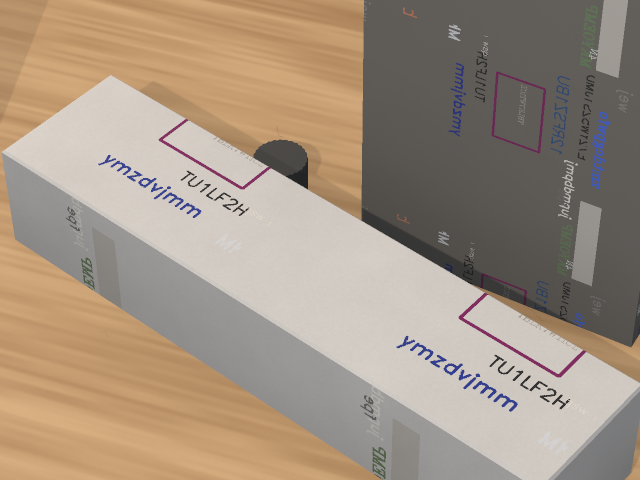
The camera's distance to the point at [528, 477] comes out to 52.4 centimeters.
The point at [561, 427] sits 53.6 centimeters from the camera.
The vector from the point at [250, 475] to the point at [561, 427] has a length of 9.3 centimeters.
